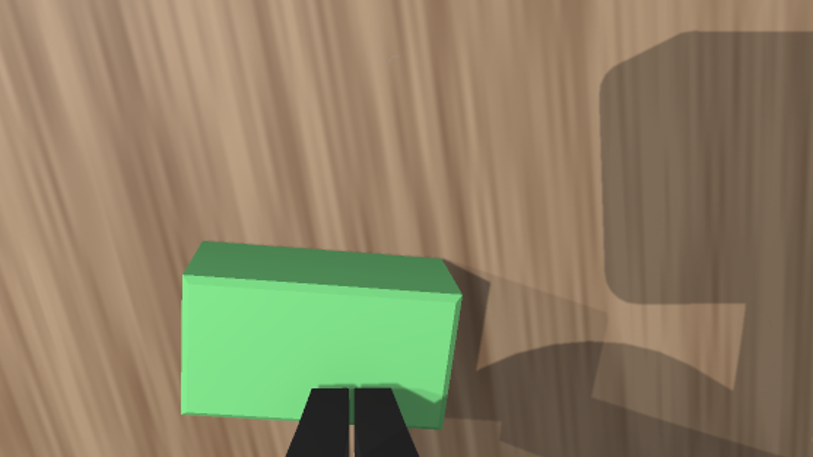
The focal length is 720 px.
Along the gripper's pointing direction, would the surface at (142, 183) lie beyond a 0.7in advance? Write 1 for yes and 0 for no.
1
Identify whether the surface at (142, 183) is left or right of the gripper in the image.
Hmm, left.
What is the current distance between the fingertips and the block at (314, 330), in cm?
Something like 2.1cm.
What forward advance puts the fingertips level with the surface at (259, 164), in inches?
I'd say 1.4in.
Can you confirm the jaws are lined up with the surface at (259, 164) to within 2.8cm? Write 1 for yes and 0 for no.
0
